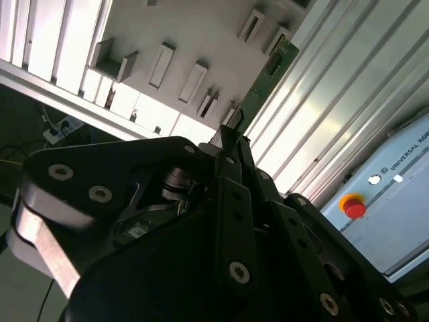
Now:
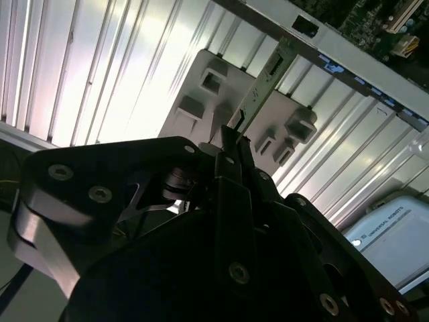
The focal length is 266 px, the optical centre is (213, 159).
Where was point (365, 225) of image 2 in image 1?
[387, 154]
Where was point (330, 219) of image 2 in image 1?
[339, 154]
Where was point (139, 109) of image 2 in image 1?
out of view
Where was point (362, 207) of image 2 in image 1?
[381, 132]
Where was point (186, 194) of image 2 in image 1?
on the gripper
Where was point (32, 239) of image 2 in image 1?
on the gripper
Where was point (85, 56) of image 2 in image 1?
out of view
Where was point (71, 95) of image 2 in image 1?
out of view
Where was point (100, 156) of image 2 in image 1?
on the gripper
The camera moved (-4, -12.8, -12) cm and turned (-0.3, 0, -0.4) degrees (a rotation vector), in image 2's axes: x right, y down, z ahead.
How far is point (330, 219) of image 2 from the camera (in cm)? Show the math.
Match in image 1: (339, 154)
Lens distortion: small
Corrected for the turn = (339, 154) rotated by (0.3, 0, 0.4) degrees = (339, 153)
Parallax in y = 153 - 219 = -66 px
Pixels from centre = 153 - 159 = -6 px
Depth = (focal length · move down - pixels from centre · move ahead) / parallax = (266 · (-12.8) - (-6) · (-12)) / (-66) = (-3404.8 - 72) / (-66) = -3476.8 / (-66) = 52.7 cm
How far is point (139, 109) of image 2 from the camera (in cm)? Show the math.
Match in image 1: out of view, so can't triangulate
Estimated depth ≈ 42.6 cm
